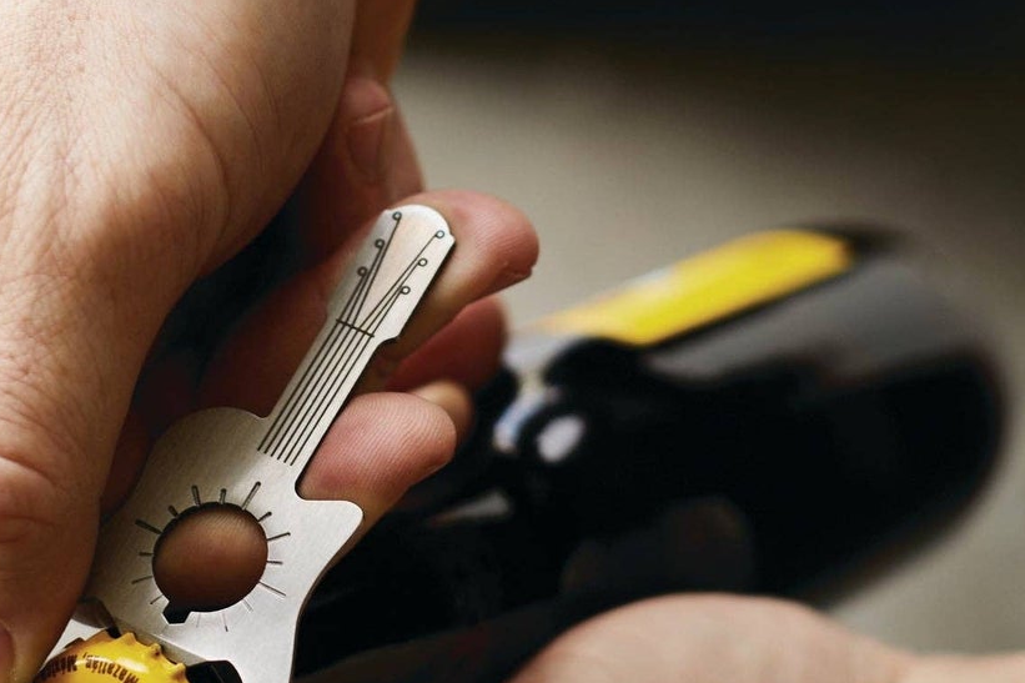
[request] In terms of depth, which comes first from the camera: the metal bottle opener at [274, 506] or the dark beer bottle?
a: the dark beer bottle
b: the metal bottle opener
[reply] b
[request] How far is the metal bottle opener at [274, 506] from the yellow bottle label at [709, 286]?
a: 15.7 centimeters
b: 32.2 centimeters
[reply] a
